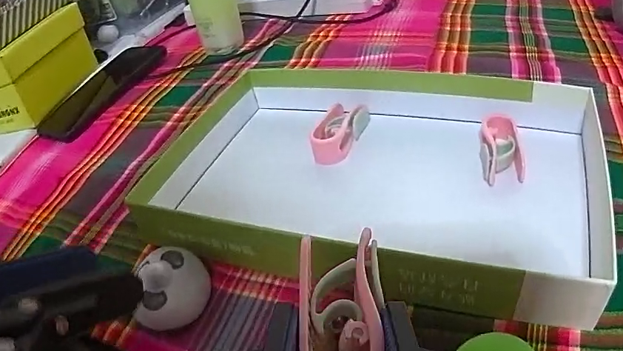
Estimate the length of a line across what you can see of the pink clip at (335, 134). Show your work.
Actual size ≈ 4.1 cm
Endpoints: (317, 162), (353, 109)
Size in pixels = √((353 − 317)² + (162 − 109)²) = 64 px
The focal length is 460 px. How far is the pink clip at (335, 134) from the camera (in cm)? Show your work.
Distance from the camera = focal length × actual size / size in pixels = 460 × 4.1 / 64 = 29.5 cm
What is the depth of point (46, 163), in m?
0.358
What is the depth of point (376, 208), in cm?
24.6
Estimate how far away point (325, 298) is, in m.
0.131
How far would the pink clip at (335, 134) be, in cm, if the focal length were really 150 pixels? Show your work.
Distance from the camera = focal length × actual size / size in pixels = 150 × 4.1 / 64 = 9.6 cm
